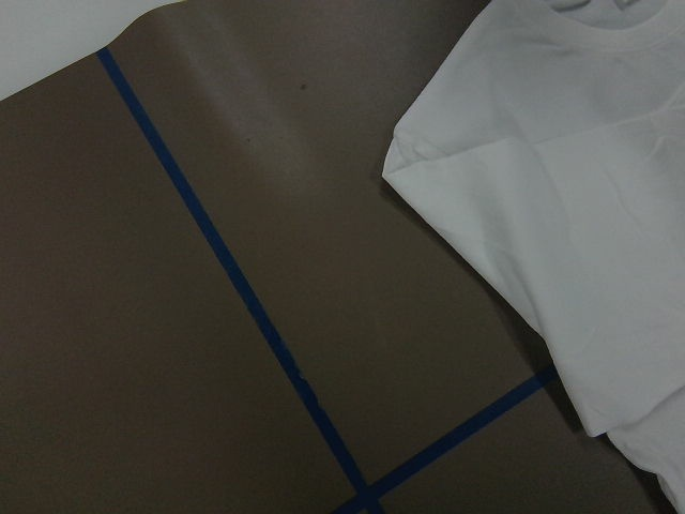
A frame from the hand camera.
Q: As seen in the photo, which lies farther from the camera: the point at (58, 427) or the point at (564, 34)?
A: I'd go with the point at (564, 34).
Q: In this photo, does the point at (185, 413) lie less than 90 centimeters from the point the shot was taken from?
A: yep
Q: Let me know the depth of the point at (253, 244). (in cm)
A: 37.3 centimeters or so.
